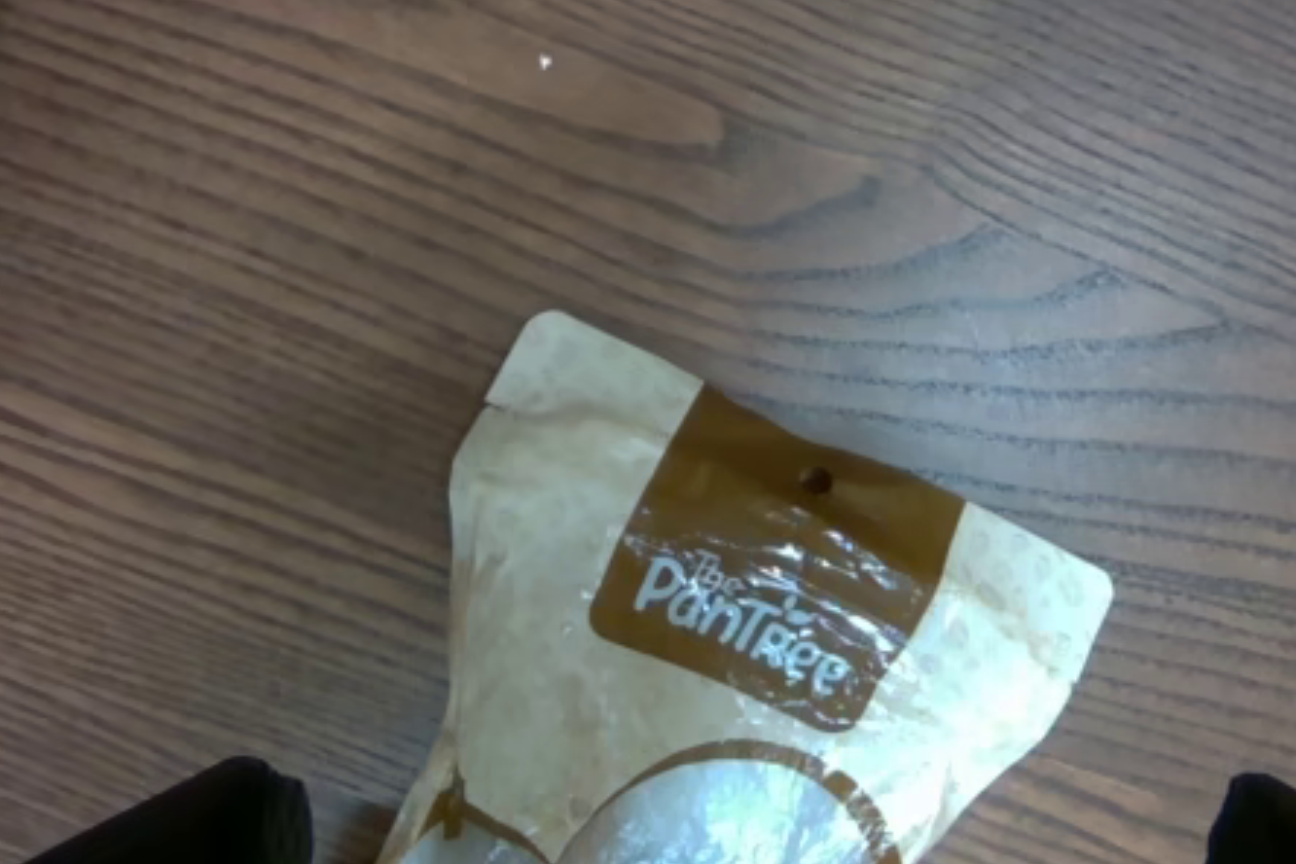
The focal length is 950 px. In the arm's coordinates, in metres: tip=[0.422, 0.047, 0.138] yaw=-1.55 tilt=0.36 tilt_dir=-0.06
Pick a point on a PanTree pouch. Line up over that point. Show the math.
PanTree pouch: at (769, 640)
Where the gripper would land: (732, 579)
Offset right in the image ≈ 0.009 m
Offset up in the image ≈ -0.015 m
Image right, in the arm's axes = (cos(yaw), sin(yaw)) = (cos(-1.55), sin(-1.55)) = (0.021, -1.000)
Image up, in the arm's axes = (-sin(yaw), cos(yaw)) = (1.000, 0.021)
Move = offset right · image right + offset up · image up = 0.009 · (0.021, -1.000) + (-0.015) · (1.000, 0.021) = (-0.015, -0.009) m
Target = tip + move = (0.422, 0.047) + (-0.015, -0.009) = (0.407, 0.038) m
Distance to move = √((-0.015)² + (-0.009)²) = 0.017 m
Lined up already (within 0.02 m)? 0.017 < 0.02, so yes
